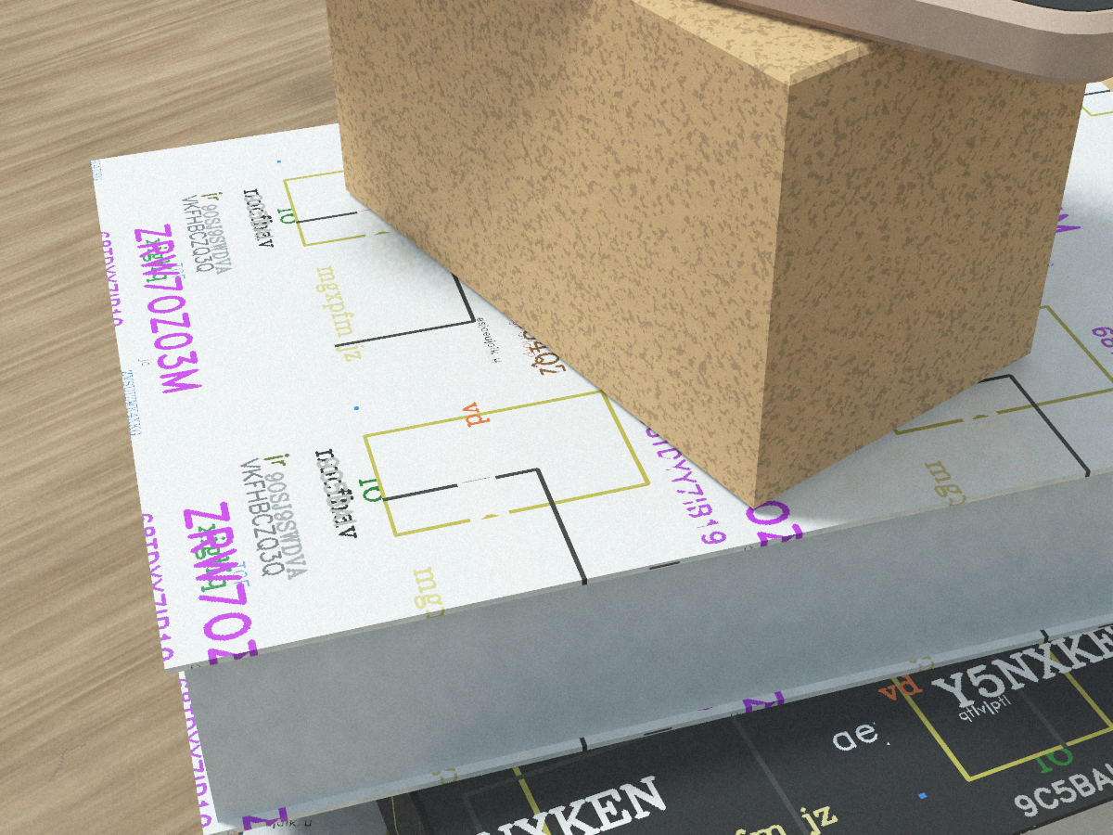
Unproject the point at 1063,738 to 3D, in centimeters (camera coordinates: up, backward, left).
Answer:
(-4.4, -23.1, -6.9)

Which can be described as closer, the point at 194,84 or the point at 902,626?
the point at 902,626

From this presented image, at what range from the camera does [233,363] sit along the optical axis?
244 mm

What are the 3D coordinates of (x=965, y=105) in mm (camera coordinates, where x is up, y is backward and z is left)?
(37, -201, -49)

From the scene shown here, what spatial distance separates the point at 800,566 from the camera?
0.22 m

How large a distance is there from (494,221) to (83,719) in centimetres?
11.6

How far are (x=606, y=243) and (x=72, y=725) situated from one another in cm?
13.3

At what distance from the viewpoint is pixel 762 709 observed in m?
0.24

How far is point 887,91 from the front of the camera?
0.19 meters

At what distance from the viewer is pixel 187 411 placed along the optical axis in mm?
236

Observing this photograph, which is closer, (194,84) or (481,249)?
(481,249)

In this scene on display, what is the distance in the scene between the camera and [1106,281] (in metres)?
0.26

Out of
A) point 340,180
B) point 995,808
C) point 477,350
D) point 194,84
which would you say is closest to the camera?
point 995,808

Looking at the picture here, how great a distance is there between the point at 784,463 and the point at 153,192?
12.4 cm

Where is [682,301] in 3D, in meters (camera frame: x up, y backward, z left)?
(0.015, -0.212, -0.016)

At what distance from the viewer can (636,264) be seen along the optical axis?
0.22 meters

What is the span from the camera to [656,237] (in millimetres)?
211

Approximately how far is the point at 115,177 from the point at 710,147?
0.13m

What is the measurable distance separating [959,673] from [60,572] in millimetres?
168

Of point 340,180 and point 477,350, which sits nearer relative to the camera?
point 477,350

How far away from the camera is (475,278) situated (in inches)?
10.02

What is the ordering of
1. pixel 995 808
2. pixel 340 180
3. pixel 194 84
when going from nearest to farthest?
pixel 995 808
pixel 340 180
pixel 194 84

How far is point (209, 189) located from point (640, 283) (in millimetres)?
96
